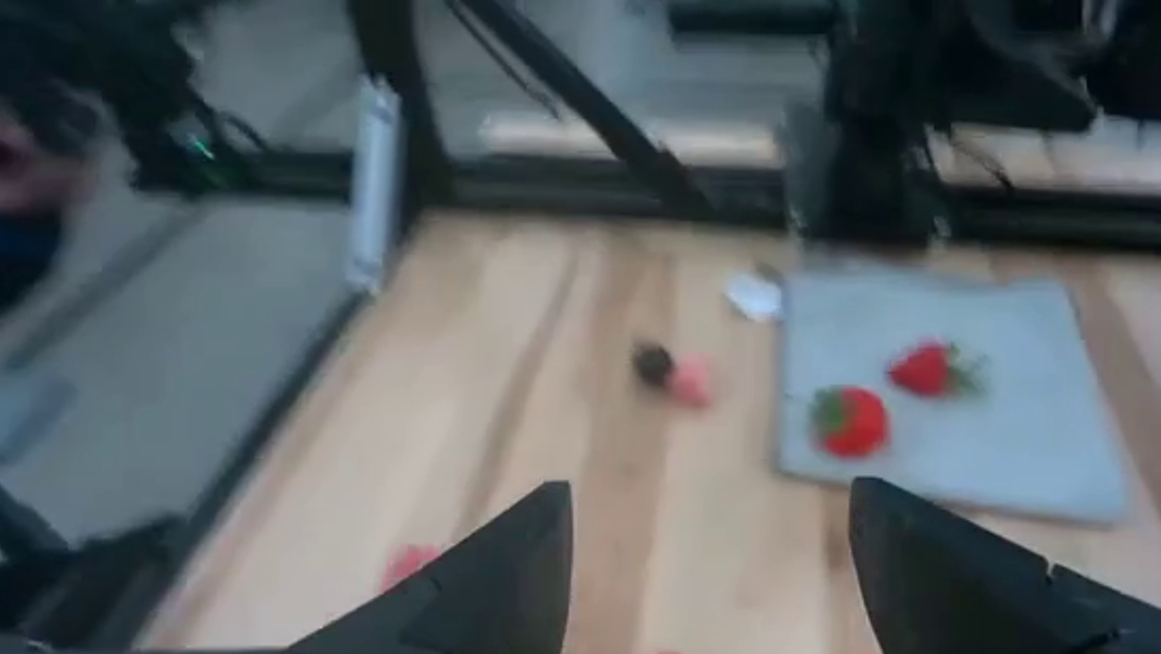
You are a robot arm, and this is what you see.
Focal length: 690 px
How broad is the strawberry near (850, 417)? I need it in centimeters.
about 3.9 cm
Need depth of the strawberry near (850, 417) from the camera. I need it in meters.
about 0.367 m
